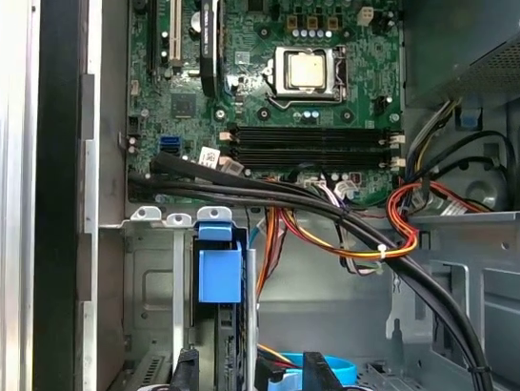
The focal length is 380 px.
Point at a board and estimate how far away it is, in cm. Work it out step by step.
Pixel: (169, 104)
Endpoints: (130, 78), (399, 78)
Apparent size = 399 - 130 = 269 px
True size ~ 24.4 cm
Depth = focal length * true size / apparent size = 380 * 24.4 / 269 = 34.5 cm
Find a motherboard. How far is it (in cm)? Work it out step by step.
Pixel: (260, 80)
Endpoints: (129, 93), (400, 93)
Apparent size = 400 - 129 = 271 px
True size ~ 24.4 cm
Depth = focal length * true size / apparent size = 380 * 24.4 / 271 = 34.2 cm
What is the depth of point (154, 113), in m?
0.331
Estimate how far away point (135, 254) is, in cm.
33.9
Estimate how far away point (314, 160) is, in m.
0.327
